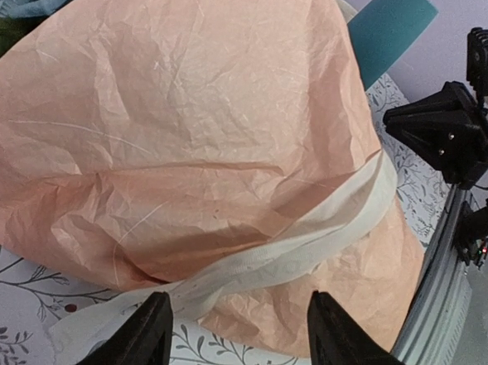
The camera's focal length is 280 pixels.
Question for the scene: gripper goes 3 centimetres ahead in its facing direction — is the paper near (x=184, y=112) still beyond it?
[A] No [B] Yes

B

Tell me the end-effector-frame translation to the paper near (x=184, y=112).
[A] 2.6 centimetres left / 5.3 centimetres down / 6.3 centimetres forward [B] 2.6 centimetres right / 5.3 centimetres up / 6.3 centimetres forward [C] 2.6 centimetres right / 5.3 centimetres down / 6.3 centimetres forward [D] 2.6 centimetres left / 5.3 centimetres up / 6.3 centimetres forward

D

